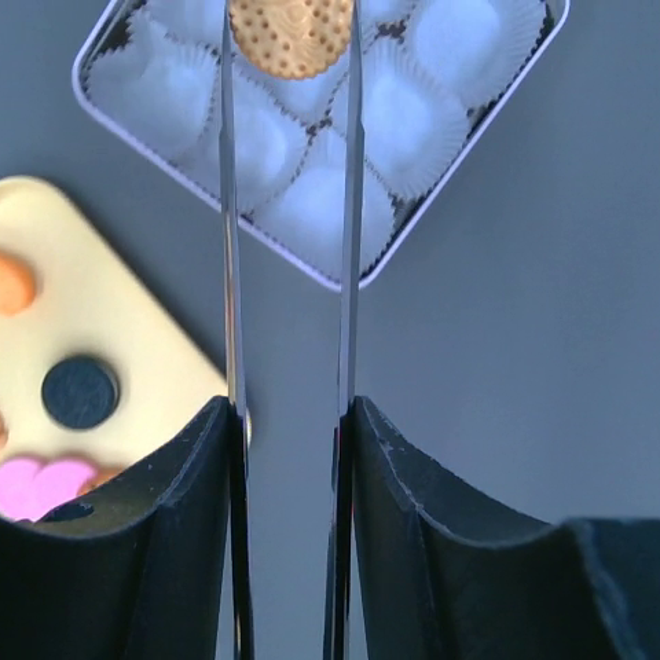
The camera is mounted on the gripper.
Suppose the photo fades out column by column, beginning on the right. Is the black cookie near column 81, row 388 gone before the middle of the picture?

No.

A person facing toward the camera: which side of the black cookie near column 81, row 388 is the round tan cookie near column 293, row 40 on for them, right or left?

Left.

In a depth image where larger numbers mean farther from the camera, which would have the smaller value, the black cookie near column 81, row 388 or the round tan cookie near column 293, row 40?

The round tan cookie.

If pixel size alone were used to judge real size, would that method overestimate or underestimate the round tan cookie near column 293, row 40 relative to the black cookie near column 81, row 388?

Overestimate.

